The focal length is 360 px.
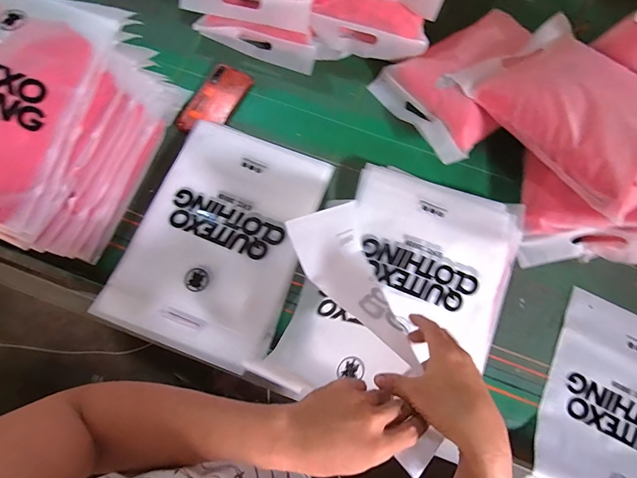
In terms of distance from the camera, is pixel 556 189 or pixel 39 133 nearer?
pixel 39 133

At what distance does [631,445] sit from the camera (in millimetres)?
559

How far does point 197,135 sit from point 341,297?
1.281ft

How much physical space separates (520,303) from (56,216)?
2.435 ft

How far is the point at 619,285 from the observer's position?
630 millimetres

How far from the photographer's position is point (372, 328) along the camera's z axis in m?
0.434

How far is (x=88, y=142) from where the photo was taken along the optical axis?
0.522 meters

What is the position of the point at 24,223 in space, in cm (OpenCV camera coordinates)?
(-40.2, -2.1, 47.6)

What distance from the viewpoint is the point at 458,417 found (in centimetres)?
33.8

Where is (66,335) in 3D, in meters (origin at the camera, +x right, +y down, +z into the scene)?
(-1.007, 0.383, 1.409)

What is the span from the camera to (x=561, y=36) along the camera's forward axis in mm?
608

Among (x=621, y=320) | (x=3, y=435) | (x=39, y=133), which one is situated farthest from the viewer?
(x=621, y=320)

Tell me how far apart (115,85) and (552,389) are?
817 mm

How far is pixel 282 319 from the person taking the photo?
574mm

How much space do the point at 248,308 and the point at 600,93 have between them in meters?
0.621

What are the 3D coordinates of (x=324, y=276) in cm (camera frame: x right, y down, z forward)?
(0.7, 4.8, 45.4)

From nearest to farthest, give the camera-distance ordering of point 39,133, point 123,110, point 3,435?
1. point 3,435
2. point 39,133
3. point 123,110

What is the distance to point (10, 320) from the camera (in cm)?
141.2

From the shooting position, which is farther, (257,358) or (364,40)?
(364,40)

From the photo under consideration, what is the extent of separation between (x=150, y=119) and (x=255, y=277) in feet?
1.074

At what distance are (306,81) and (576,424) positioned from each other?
2.471 feet

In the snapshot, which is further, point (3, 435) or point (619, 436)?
point (619, 436)

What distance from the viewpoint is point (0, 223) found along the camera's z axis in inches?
18.20
